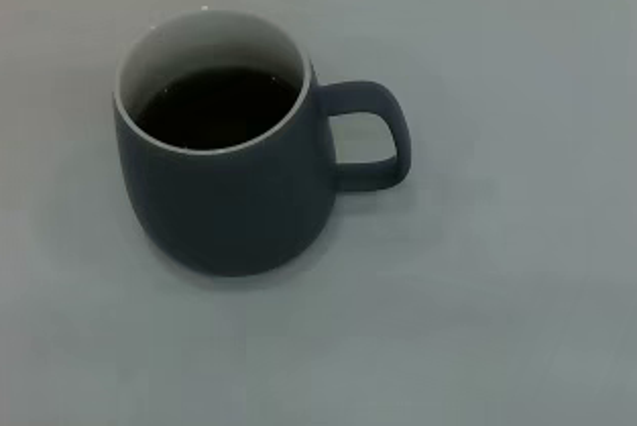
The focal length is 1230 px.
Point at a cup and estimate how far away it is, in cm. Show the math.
Pixel: (222, 155)
Opposite edges: (167, 22), (318, 232)
Apparent size = √((318 - 167)² + (232 - 22)²) = 259 px
True size ≈ 11.0 cm
Distance from the camera = focal length × true size / apparent size = 1230 × 11.0 / 259 = 52.2 cm
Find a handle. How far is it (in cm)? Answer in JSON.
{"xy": [373, 139], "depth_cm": 59.2}
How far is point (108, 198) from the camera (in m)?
0.575
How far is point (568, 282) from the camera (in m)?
0.555
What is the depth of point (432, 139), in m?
0.593
